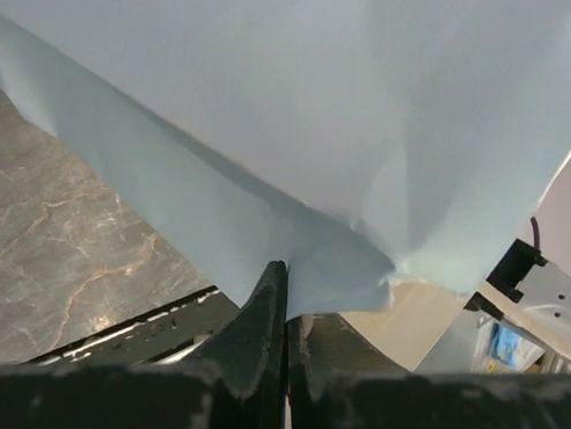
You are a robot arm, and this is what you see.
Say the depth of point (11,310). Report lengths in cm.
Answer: 33.2
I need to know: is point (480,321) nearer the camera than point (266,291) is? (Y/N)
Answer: N
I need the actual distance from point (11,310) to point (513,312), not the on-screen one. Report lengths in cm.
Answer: 42.8
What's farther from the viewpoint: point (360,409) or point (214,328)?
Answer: point (214,328)
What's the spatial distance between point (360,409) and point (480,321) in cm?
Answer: 93.0
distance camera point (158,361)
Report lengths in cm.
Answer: 43.4
